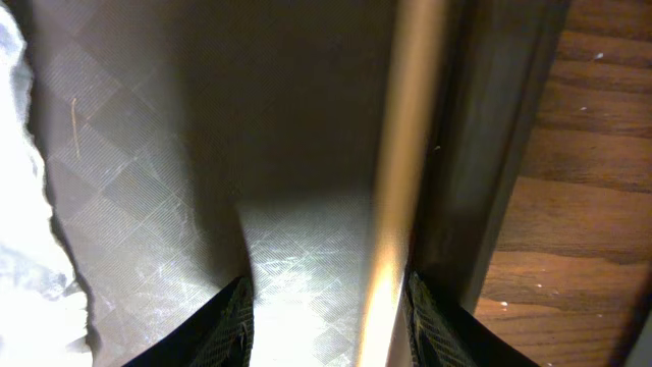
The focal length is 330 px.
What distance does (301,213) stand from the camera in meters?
0.091

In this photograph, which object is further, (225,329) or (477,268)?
(477,268)

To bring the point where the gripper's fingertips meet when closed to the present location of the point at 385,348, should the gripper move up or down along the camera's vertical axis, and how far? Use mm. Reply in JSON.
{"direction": "down", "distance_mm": 22}

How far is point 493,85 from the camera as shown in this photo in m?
0.083

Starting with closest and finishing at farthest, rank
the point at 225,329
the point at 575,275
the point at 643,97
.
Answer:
the point at 225,329 < the point at 643,97 < the point at 575,275

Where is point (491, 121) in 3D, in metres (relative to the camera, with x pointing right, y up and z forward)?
(0.044, 0.016, 0.086)

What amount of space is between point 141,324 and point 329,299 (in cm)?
5.7

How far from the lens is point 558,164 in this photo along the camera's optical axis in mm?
97

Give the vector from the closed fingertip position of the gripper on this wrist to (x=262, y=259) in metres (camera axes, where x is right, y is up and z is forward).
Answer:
(-0.017, 0.013, 0.000)

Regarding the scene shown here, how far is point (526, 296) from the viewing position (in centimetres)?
11.3

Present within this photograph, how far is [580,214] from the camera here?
10.4 cm

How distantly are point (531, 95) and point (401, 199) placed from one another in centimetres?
4.3

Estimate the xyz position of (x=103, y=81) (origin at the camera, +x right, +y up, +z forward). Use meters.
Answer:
(-0.050, 0.023, 0.074)

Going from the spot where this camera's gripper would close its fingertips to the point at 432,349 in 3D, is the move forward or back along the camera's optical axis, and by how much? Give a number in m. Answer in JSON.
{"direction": "back", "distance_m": 0.019}

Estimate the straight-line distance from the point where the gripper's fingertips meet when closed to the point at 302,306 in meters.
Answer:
0.011

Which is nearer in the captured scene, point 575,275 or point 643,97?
point 643,97

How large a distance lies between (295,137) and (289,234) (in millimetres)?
28

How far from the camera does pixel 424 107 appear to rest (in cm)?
8.2

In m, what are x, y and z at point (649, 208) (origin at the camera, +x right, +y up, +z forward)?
(0.105, -0.008, 0.105)

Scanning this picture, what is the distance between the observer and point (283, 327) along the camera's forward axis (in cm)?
10.5

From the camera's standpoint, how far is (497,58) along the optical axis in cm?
8.0

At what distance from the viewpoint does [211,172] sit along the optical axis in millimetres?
85

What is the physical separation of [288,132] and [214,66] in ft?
0.075

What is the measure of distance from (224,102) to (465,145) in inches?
2.46

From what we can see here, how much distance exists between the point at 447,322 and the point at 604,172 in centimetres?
7.6

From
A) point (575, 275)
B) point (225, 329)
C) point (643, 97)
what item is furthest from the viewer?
point (575, 275)

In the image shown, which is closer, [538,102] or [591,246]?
[538,102]
